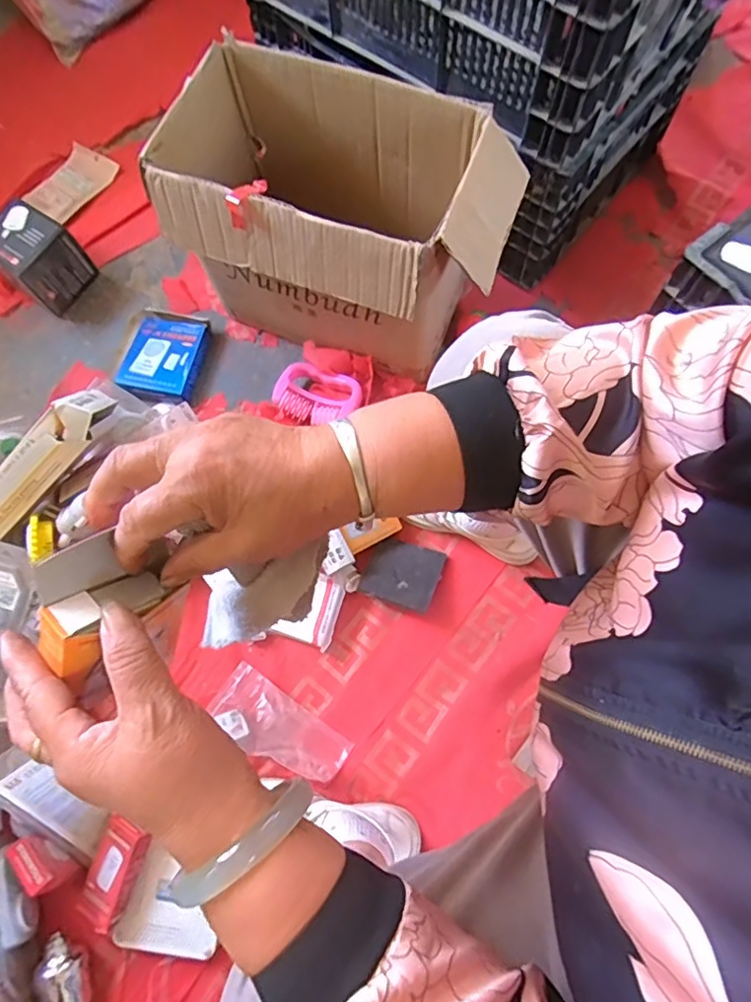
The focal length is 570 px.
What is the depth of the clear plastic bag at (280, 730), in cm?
72.6
